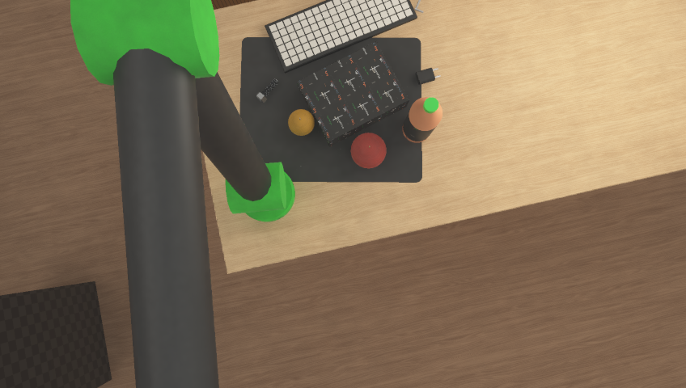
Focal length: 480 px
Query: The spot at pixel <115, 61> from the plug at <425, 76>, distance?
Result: Approx. 833 millimeters.
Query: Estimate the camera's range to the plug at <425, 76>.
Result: Approx. 1156 millimeters.
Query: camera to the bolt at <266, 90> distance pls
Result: Approx. 1154 millimeters.
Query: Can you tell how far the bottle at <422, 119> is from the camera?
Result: Approx. 996 millimeters.
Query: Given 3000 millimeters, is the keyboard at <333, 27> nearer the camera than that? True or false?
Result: True.
